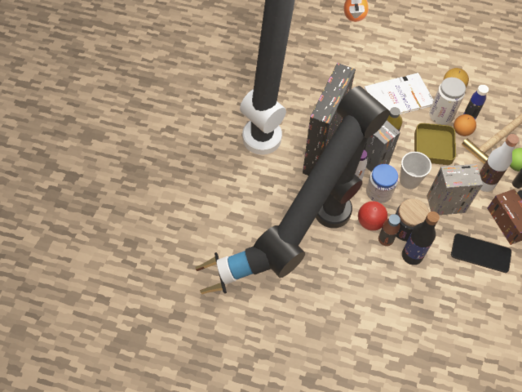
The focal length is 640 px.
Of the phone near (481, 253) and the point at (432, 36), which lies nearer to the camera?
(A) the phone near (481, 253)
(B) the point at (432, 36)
A

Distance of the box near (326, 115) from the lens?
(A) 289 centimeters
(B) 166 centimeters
B

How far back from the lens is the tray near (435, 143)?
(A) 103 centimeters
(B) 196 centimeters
B

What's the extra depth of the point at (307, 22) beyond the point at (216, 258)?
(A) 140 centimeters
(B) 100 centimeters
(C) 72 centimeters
C

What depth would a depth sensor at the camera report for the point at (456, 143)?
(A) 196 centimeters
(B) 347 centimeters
A

